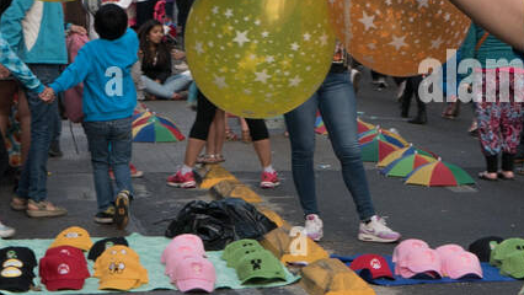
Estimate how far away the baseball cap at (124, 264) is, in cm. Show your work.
Edge pixels: (93, 270), (147, 270)
Actual size ≈ 31.5 cm
Size in the image = 147 - 93 = 54 px
Focal length ≈ 1550 px
Distance from the camera = focal length · actual size / size in the image = 1550 · 31.5 / 54 = 904.2 cm
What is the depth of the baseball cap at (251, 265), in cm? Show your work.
Edge pixels: (238, 240), (281, 283)
Actual size ≈ 36.7 cm
Size in the image = √((281 - 238)² + (283 - 240)²) = 61 px
Distance from the camera = focal length · actual size / size in the image = 1550 · 36.7 / 61 = 932.5 cm
